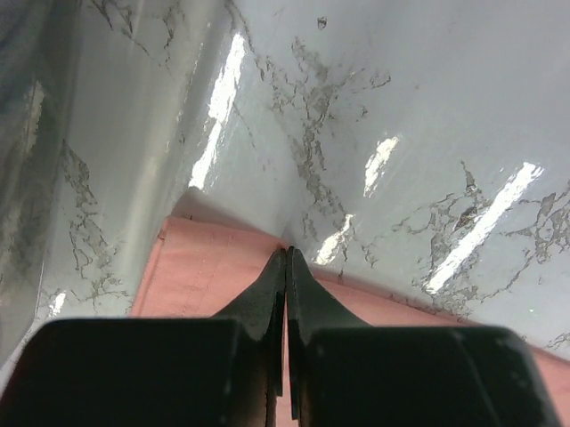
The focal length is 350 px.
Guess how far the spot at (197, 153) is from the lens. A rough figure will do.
Roughly 13 centimeters from the viewpoint.

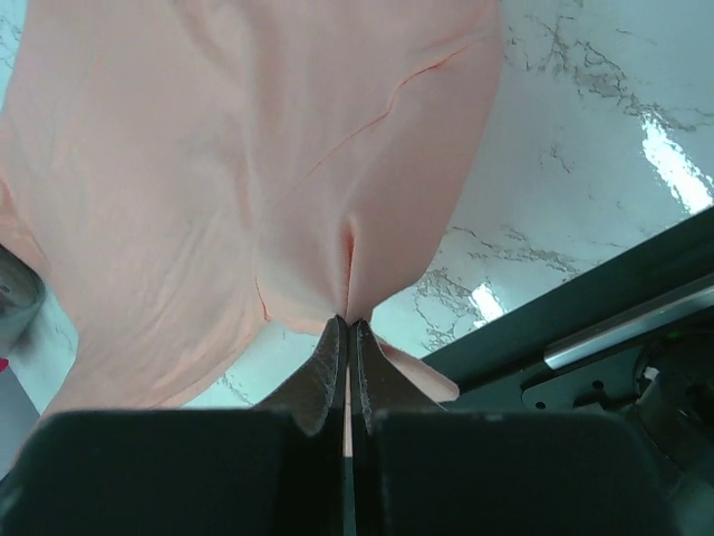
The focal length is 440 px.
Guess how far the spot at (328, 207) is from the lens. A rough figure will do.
Roughly 33 centimeters from the viewpoint.

